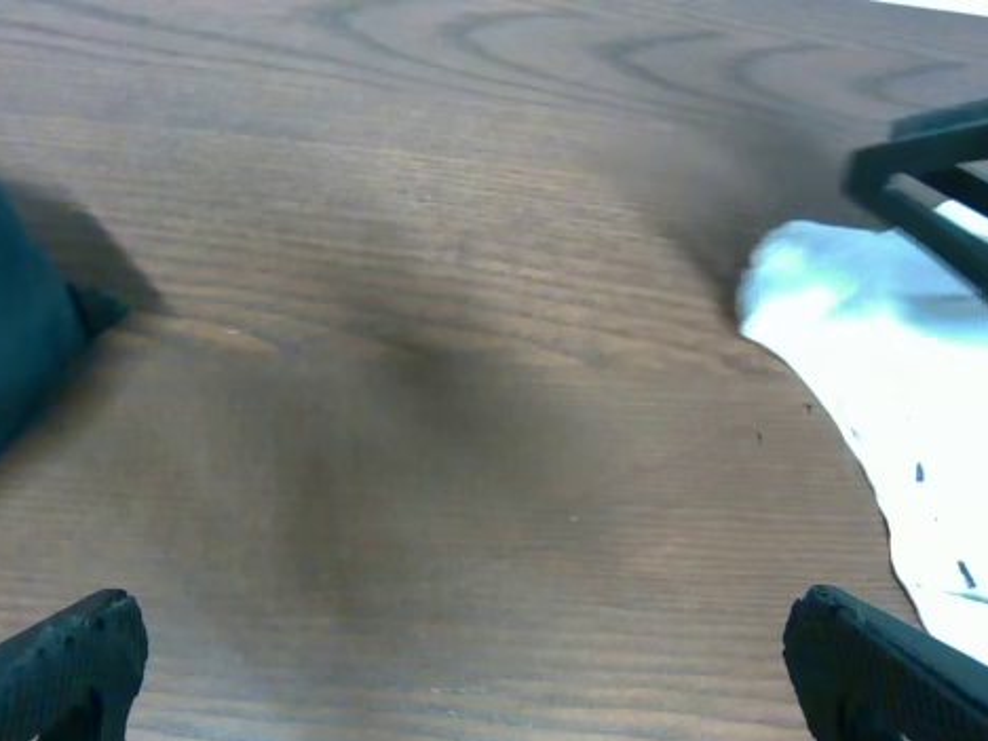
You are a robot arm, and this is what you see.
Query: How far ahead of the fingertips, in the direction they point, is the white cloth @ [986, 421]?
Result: About 10.7 inches.
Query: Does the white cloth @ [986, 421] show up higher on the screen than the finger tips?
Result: Yes.
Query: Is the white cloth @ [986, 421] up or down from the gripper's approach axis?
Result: Go down.
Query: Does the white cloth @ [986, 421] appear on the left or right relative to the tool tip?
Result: From what I can see, right.
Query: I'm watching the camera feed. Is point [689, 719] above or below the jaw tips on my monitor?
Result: In the image, point [689, 719] is below the jaw tips.
